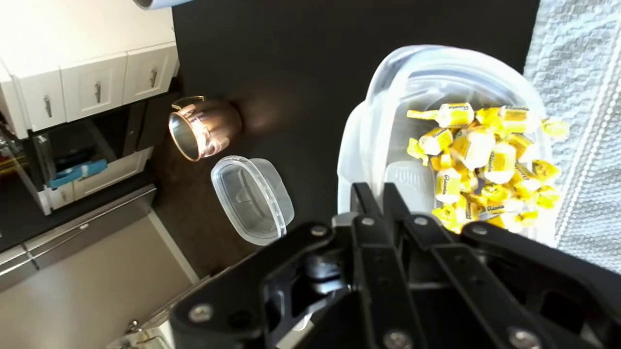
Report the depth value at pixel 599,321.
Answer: 0.089 meters from the camera.
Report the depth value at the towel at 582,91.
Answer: 0.284 meters from the camera.
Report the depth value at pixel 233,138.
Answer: 0.644 meters from the camera.
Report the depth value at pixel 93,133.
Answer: 2.373 meters from the camera.
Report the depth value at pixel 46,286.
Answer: 3.871 meters from the camera.
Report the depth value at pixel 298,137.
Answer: 0.553 meters from the camera.
